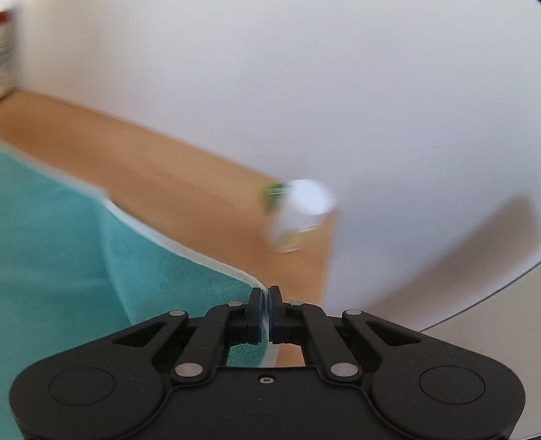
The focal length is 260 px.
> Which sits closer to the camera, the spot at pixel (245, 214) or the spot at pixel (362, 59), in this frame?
The spot at pixel (362, 59)
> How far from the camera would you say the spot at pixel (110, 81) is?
265 millimeters
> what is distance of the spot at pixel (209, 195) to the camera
258 millimeters
